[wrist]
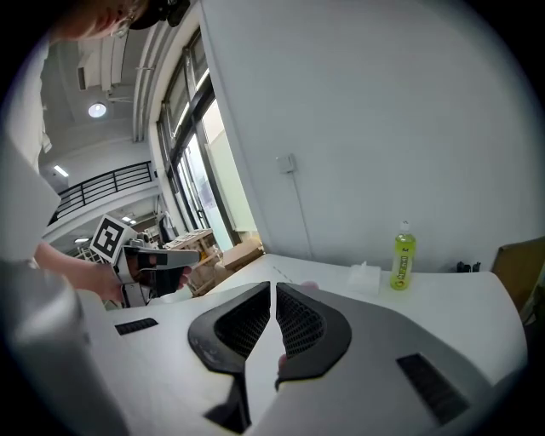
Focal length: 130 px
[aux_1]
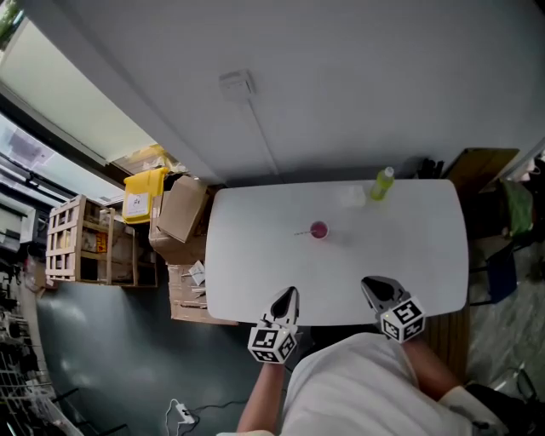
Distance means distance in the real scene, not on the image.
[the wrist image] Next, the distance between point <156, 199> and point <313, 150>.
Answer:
The straight-line distance between point <156, 199> and point <313, 150> is 5332mm.
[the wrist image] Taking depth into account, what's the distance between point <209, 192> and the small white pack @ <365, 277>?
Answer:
From point <209, 192> to the small white pack @ <365, 277> it is 2026mm.
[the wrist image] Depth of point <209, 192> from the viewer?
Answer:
Measured from the camera, point <209, 192> is 1810mm away.
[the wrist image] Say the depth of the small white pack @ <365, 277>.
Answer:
Along the camera's viewing axis, the small white pack @ <365, 277> is 338mm out.
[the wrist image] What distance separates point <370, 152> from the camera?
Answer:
In camera coordinates, point <370, 152> has a depth of 390mm.
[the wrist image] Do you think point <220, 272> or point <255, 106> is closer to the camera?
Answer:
Of point <220, 272> and point <255, 106>, nearest the camera position is point <255, 106>.
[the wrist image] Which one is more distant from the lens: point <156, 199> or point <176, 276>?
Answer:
Out of point <156, 199> and point <176, 276>, the one further from the camera is point <156, 199>.
